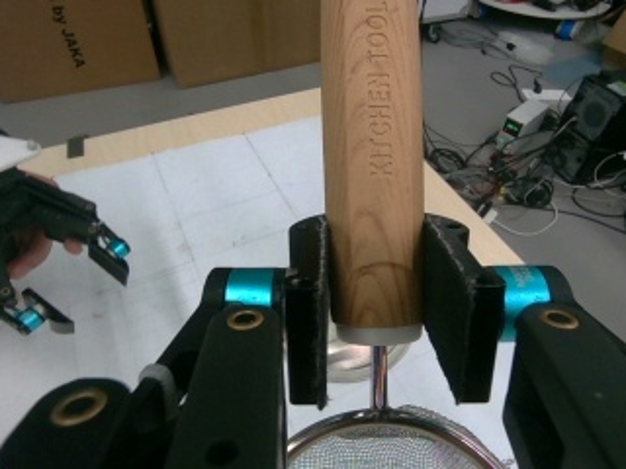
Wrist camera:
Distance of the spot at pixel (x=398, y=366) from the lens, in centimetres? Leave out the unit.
39
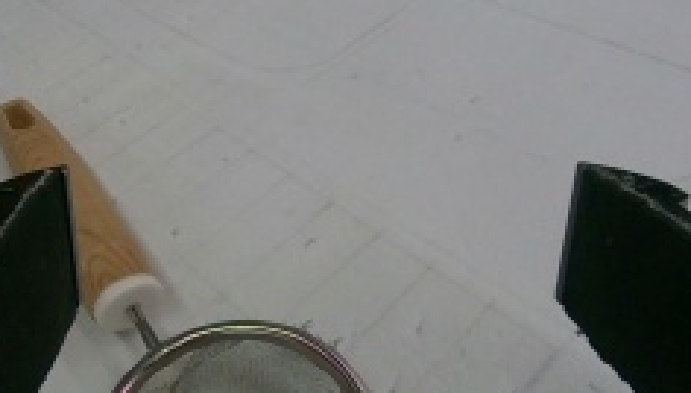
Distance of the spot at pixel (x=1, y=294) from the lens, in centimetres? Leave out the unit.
7
